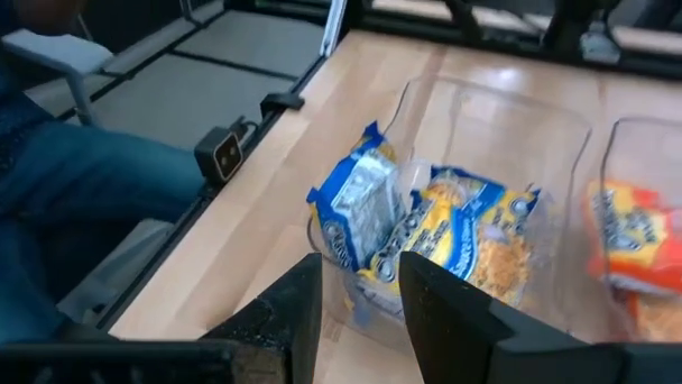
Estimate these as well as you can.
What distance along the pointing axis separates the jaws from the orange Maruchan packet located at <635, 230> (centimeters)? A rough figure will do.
Looking down the gripper's axis, the fingertips are behind the orange Maruchan packet located at <635, 230> by 17 cm.

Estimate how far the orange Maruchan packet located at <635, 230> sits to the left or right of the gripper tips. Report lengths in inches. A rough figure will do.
For the fingers to line up with the orange Maruchan packet located at <635, 230>, the hand should shift 10 in right.

